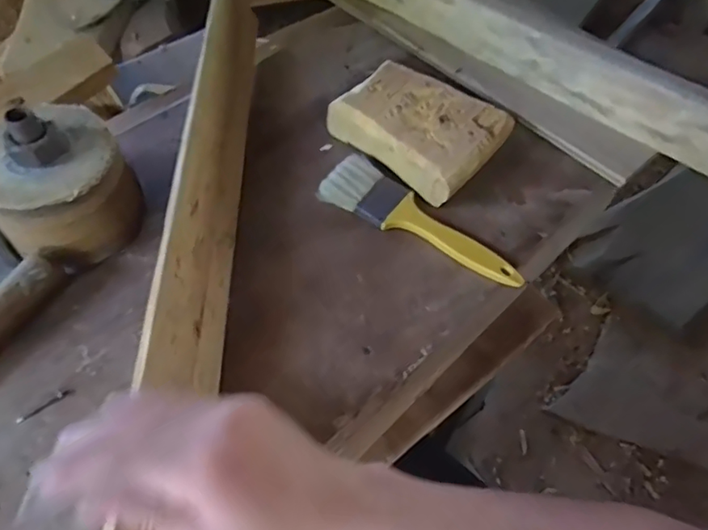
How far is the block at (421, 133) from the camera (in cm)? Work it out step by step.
Edge pixels: (359, 83), (480, 167)
Real span across the view ≈ 12.9 cm
Span in the image = √((480 − 359)² + (167 − 83)²) = 147 px
Focal length ≈ 570 px
Depth = focal length × real span ÷ span in the image = 570 × 12.9 ÷ 147 = 50.0 cm
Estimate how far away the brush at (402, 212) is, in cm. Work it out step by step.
Edge pixels: (319, 183), (525, 281)
Real span across the view ≈ 18.3 cm
Span in the image = √((525 − 319)² + (281 − 183)²) = 228 px
Depth = focal length × real span ÷ span in the image = 570 × 18.3 ÷ 228 = 45.8 cm
